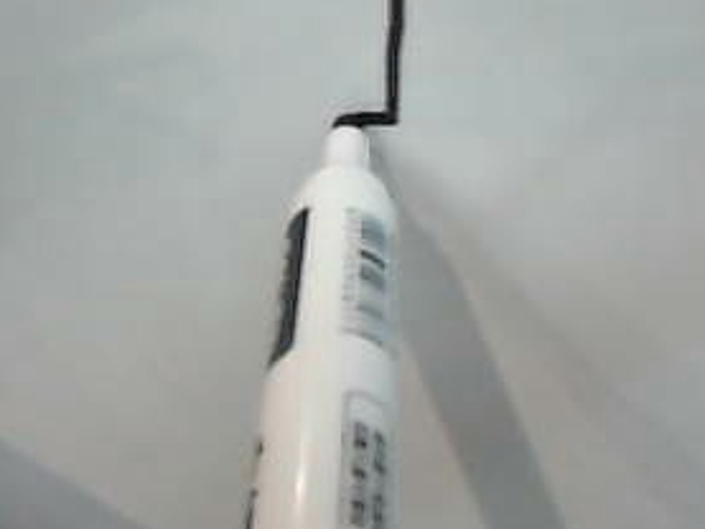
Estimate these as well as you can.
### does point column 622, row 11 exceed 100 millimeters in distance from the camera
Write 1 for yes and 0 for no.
1

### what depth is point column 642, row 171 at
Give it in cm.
Around 15.0 centimeters.

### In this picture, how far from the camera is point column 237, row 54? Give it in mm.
Around 196 millimeters.

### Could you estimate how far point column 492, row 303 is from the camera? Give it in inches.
Around 7.2 inches.

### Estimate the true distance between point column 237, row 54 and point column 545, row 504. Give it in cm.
Around 9.3 centimeters.

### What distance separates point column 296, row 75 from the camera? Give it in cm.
Around 18.8 centimeters.

